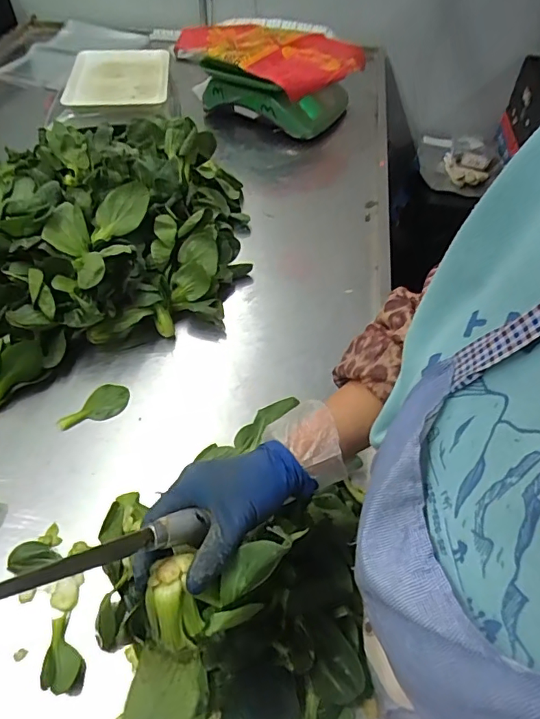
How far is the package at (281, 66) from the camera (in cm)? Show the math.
Edge pixels: (176, 41), (362, 69)
Real size: about 43.1 cm
Size in the image = sqrt((362 - 176)^2 + (69 - 41)^2) = 188 px
Focal length: about 480 px
Distance from the camera = focal length * real size / size in the image = 480 * 43.1 / 188 = 110.0 cm
